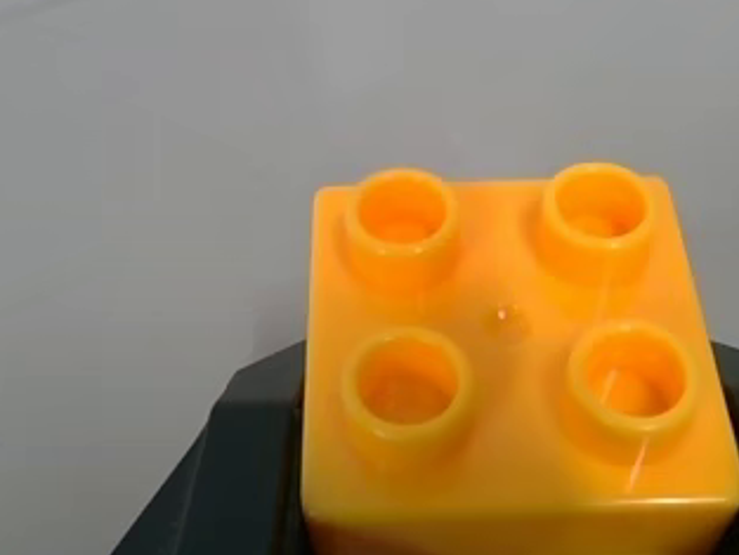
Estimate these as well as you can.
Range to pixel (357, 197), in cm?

7.7 centimetres

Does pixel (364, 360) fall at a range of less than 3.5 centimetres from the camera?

no

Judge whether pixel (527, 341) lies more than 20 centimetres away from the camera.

no

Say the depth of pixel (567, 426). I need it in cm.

6.8 centimetres

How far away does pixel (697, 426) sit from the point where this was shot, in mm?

68 millimetres

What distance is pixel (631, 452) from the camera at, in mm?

65 millimetres

